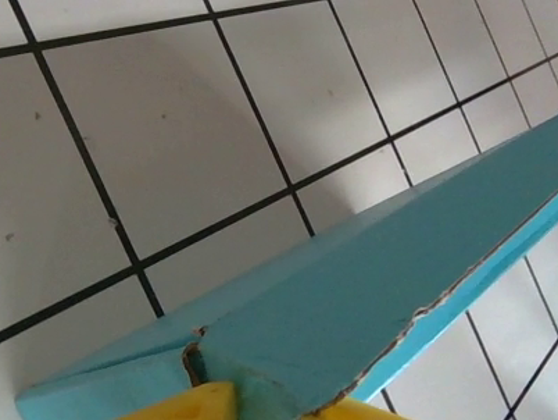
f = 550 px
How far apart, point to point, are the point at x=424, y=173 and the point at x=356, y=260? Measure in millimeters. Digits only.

273

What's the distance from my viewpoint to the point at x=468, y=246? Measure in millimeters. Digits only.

119

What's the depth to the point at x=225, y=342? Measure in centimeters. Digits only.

9.2

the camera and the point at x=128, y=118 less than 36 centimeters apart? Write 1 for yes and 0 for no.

1

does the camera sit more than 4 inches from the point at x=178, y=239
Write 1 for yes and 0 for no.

1

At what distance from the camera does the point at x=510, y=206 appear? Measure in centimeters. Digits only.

13.9

